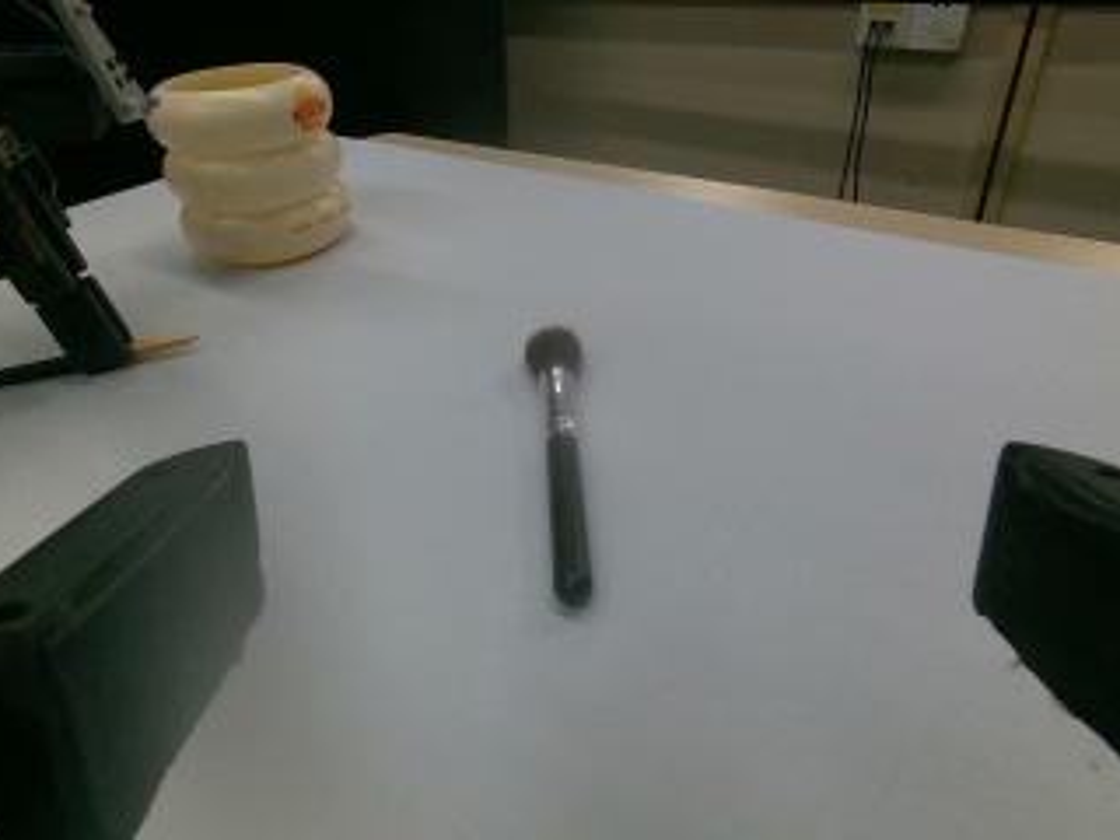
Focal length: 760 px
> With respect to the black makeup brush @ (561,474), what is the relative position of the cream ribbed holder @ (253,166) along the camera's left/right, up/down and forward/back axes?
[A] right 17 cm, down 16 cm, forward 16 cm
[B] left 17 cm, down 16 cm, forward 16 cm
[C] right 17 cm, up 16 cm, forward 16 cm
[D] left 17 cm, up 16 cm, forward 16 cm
D
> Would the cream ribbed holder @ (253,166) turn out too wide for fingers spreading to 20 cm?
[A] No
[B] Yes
A
